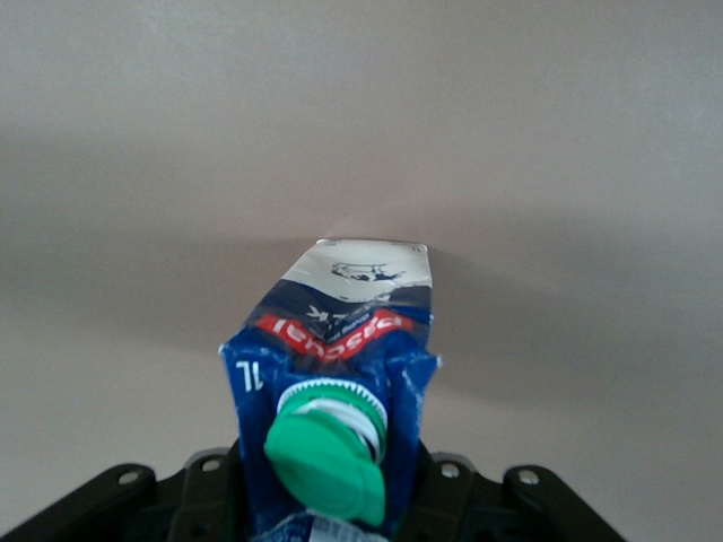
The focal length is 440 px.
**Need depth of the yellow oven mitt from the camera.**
Not in this picture.

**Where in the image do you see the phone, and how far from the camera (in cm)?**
No phone in this image.

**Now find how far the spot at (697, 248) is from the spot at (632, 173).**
7 centimetres.

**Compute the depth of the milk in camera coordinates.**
13 centimetres.

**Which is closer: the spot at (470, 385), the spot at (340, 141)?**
The spot at (340, 141).

